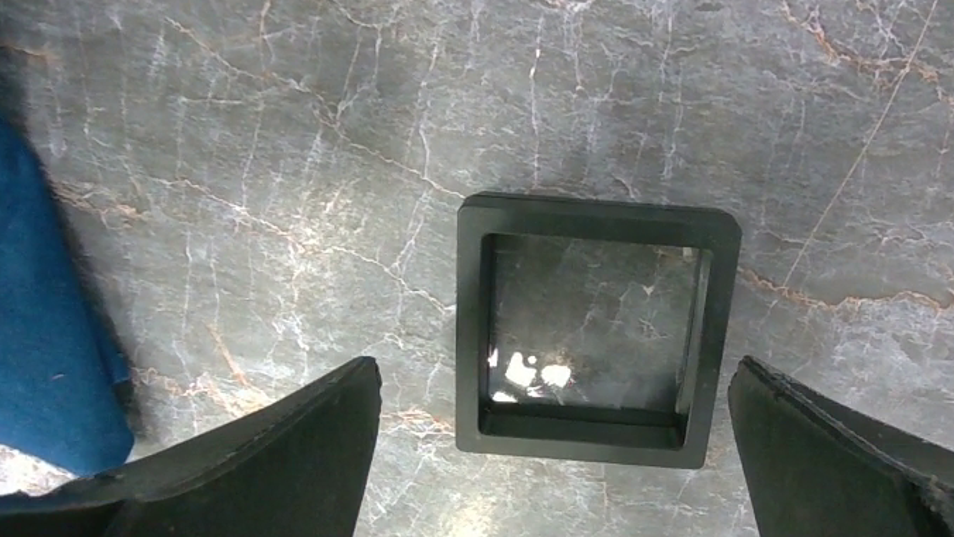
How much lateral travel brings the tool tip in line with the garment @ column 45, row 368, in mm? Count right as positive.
-146

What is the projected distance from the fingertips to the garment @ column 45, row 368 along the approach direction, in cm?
1.3

